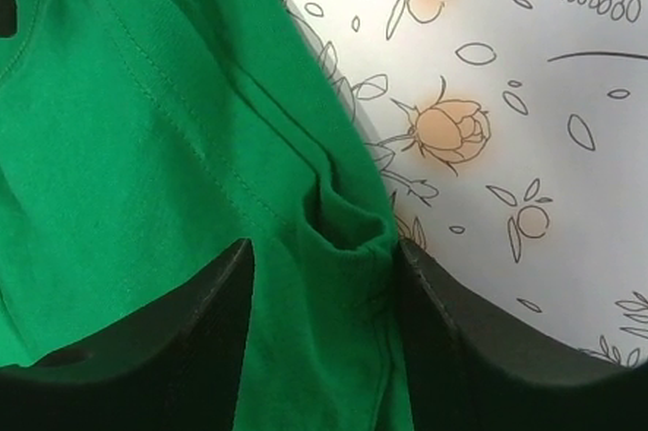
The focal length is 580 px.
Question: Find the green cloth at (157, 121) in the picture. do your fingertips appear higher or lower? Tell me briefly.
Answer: The fingertips are lower in the picture.

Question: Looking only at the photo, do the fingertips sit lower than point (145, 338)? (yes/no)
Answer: No.

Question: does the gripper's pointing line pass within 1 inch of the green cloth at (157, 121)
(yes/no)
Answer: No

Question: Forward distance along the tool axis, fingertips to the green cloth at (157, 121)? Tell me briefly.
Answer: Roughly 1.2 inches ahead of the tips.

